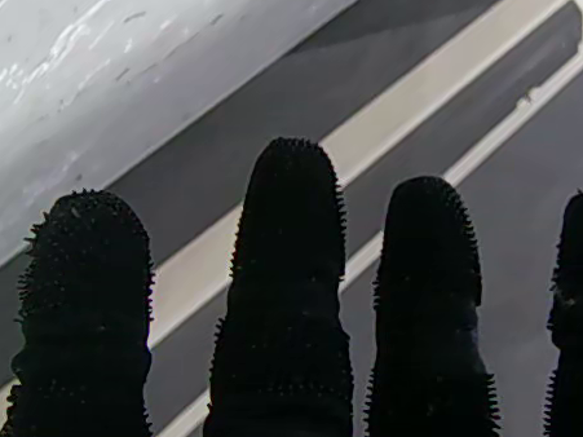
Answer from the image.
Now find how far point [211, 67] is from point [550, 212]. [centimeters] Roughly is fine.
Roughly 32 cm.
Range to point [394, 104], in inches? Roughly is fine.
23 in, roughly.
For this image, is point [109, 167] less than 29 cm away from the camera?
No.
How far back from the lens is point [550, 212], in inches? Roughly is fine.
About 23 in from the camera.
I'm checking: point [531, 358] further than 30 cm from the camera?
Yes.
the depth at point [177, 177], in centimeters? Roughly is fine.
Maybe 53 cm.
